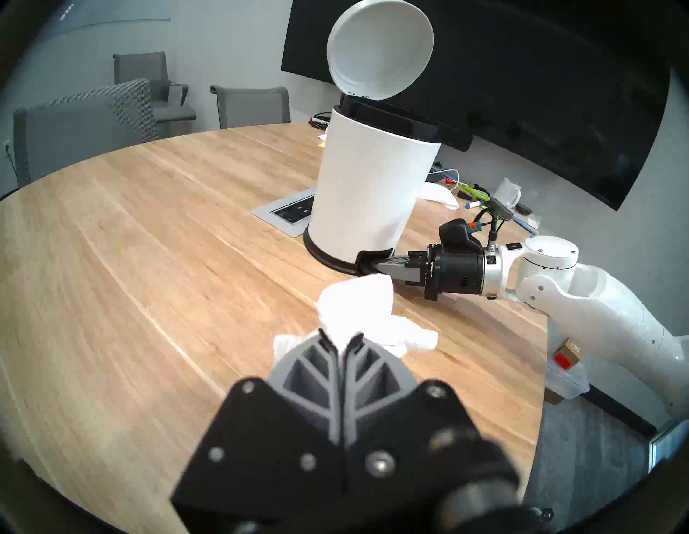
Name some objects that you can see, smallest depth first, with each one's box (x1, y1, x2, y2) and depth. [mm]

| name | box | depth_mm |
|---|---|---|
| white trash can | [304, 0, 441, 273] | 334 |
| white mug | [492, 177, 521, 209] | 969 |
| gray mesh chair | [210, 85, 291, 129] | 983 |
| clear plastic bin | [545, 356, 590, 399] | 1110 |
| brown cardboard box | [554, 338, 583, 370] | 1121 |
| brown cardboard box | [544, 388, 564, 405] | 1201 |
| gray mesh chair | [113, 52, 197, 123] | 1653 |

